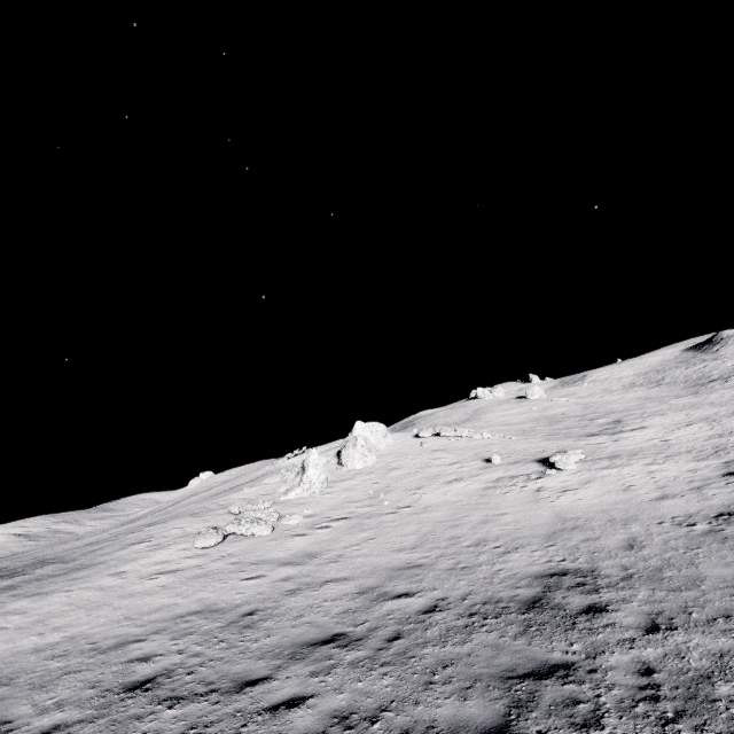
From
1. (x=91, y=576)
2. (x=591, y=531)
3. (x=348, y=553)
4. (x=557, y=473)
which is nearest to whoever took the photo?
(x=591, y=531)

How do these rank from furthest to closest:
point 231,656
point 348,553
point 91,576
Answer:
point 91,576
point 348,553
point 231,656

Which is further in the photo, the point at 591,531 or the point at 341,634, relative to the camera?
the point at 591,531

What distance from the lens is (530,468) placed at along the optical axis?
776 inches

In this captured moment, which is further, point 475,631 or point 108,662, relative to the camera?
point 108,662

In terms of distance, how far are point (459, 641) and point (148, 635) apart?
728 centimetres

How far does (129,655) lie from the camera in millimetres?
7918

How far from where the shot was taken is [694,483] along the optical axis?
14.0 m

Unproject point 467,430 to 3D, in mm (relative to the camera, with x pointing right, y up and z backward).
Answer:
(8212, -5209, -30031)

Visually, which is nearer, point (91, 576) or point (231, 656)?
point (231, 656)

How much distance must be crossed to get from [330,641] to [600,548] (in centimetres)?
762

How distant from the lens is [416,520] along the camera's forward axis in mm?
15312

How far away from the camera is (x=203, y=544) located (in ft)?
47.5

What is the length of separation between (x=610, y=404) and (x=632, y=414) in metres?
11.3

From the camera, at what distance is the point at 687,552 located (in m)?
9.00

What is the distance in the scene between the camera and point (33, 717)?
6246 mm

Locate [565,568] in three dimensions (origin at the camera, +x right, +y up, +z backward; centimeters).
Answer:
(507, -512, -934)

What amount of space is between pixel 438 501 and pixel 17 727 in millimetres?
14599

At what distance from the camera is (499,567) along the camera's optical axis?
33.0ft

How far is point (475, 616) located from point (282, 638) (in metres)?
4.17

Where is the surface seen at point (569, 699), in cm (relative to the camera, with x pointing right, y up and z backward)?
(274, -449, -496)

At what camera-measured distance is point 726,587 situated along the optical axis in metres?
7.18

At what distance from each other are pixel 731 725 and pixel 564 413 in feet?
142
